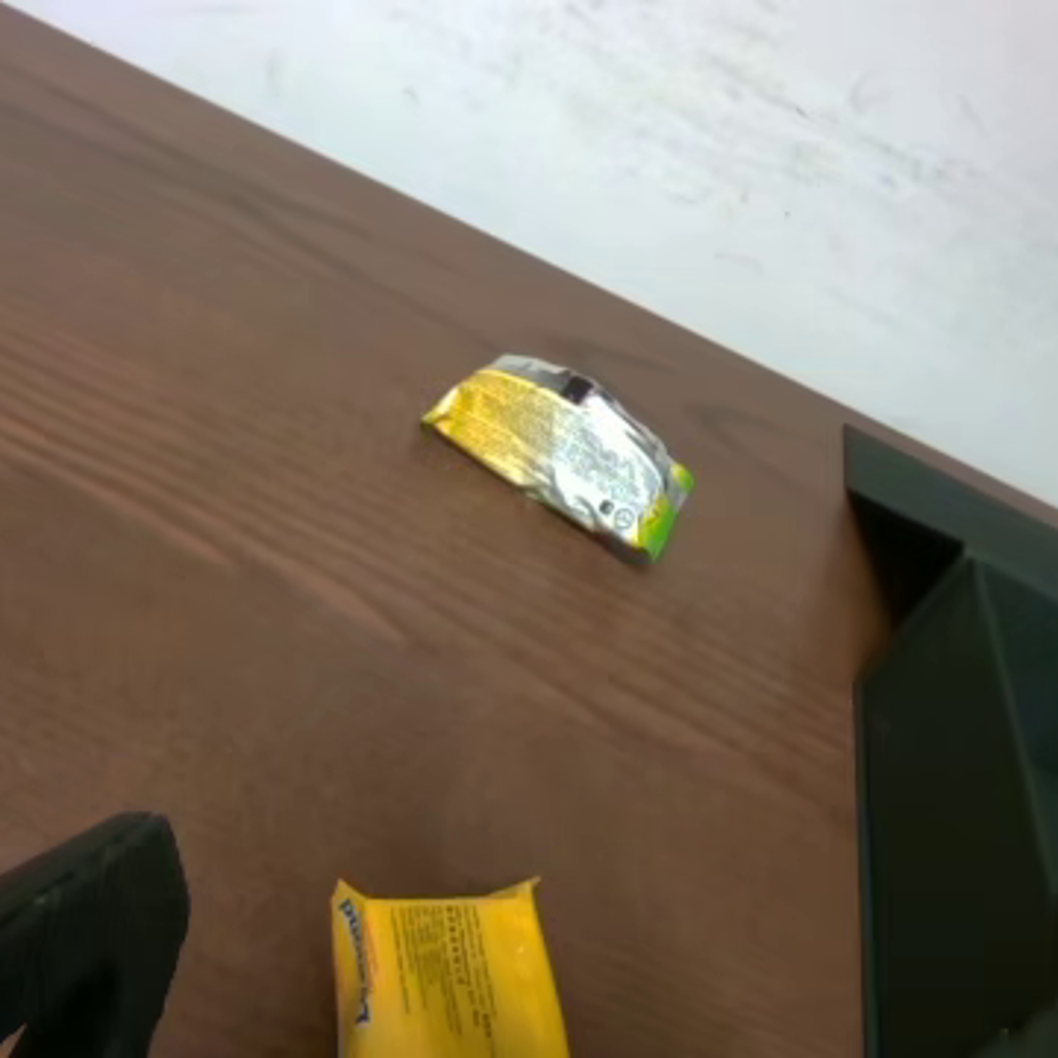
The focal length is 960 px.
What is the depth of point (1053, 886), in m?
0.241
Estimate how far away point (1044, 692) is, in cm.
39.1
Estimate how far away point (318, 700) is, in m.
0.292
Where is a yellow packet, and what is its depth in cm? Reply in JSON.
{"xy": [442, 959], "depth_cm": 21.8}
